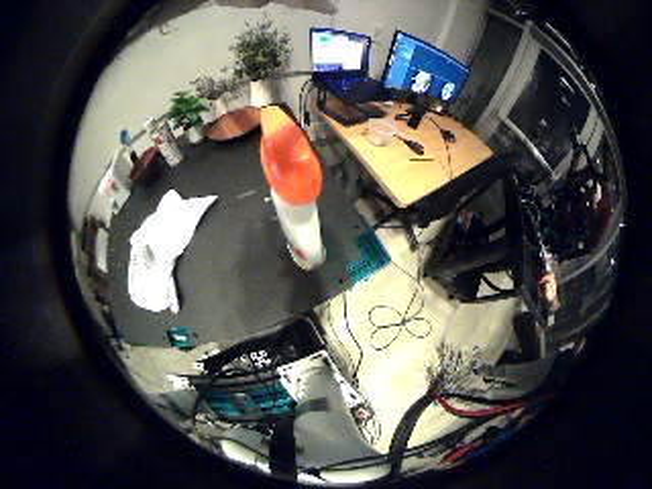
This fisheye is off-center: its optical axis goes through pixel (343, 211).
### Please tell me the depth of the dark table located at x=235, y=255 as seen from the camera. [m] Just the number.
0.283

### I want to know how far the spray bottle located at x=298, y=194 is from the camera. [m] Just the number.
0.094

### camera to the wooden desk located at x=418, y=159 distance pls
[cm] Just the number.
58.2

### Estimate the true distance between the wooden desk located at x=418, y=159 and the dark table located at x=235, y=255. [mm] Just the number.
689

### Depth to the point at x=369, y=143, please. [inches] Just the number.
22.9

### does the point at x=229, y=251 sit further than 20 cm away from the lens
Yes.

